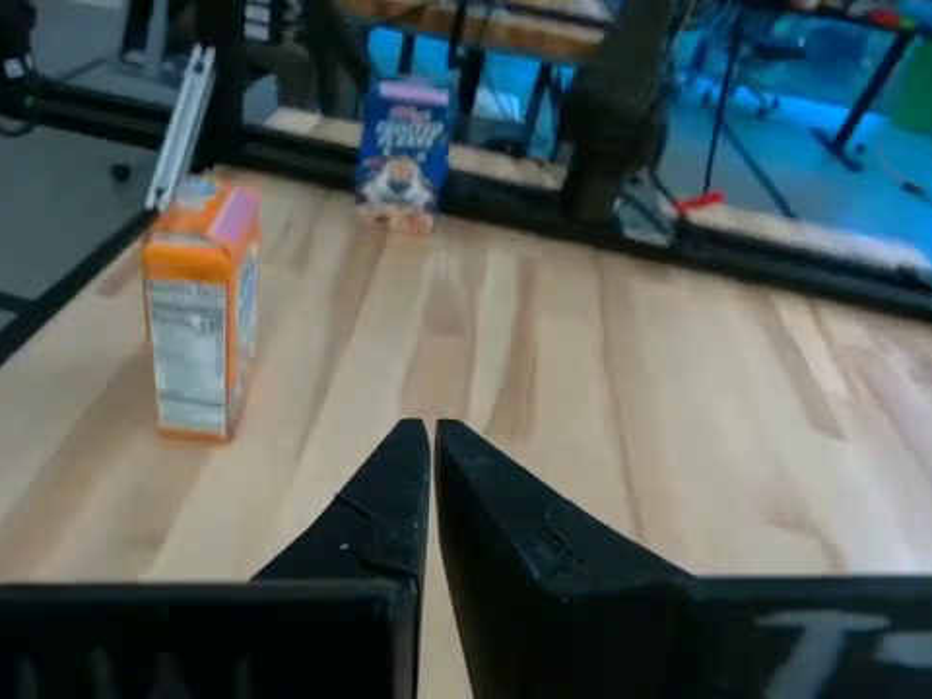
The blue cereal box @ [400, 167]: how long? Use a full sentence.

The object referred to as the blue cereal box @ [400, 167] is roughly 12.5 centimetres long.

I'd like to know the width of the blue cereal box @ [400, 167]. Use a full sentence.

A grasp on the blue cereal box @ [400, 167] requires a jaw opening of about 7.0 centimetres.

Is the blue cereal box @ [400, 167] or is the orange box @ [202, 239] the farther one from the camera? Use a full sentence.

Between the orange box @ [202, 239] and the blue cereal box @ [400, 167], the one that lies farther from the camera is the blue cereal box.

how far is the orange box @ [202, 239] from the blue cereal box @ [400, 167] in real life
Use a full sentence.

The direct distance between the blue cereal box @ [400, 167] and the orange box @ [202, 239] works out to 29.0 centimetres.

